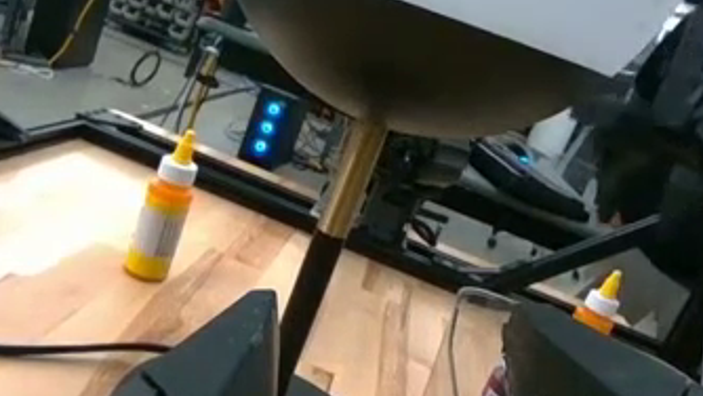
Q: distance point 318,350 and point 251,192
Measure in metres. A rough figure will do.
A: 0.33
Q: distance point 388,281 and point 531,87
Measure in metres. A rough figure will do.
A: 0.50
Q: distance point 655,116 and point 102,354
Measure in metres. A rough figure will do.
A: 0.47
